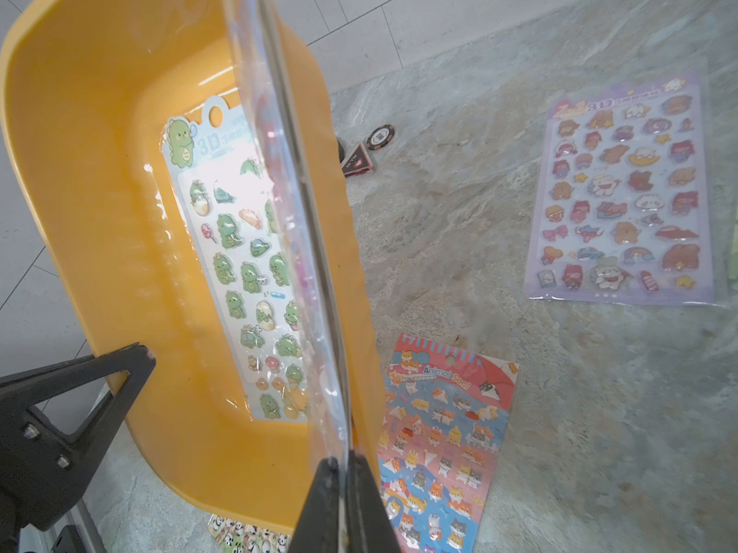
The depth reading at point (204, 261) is 207 mm.
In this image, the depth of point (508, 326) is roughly 244 mm.
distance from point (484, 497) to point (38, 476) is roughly 250 mm
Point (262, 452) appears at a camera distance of 209 mm.
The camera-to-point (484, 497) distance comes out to 199 mm.
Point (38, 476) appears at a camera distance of 136 mm.
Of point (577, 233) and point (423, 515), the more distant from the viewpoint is point (577, 233).
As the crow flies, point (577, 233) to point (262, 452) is 280 mm.
